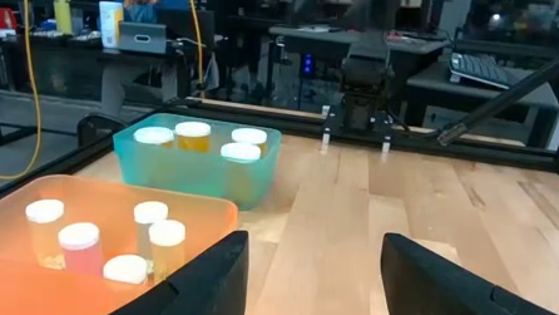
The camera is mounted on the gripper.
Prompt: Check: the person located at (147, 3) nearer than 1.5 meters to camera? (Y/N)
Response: N

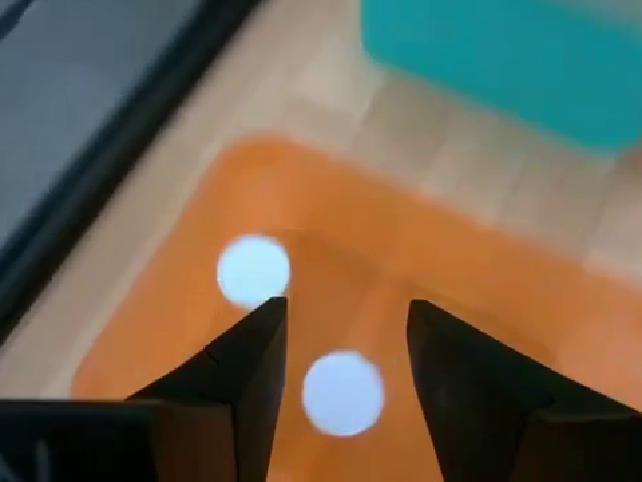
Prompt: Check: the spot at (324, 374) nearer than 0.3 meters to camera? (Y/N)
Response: Y

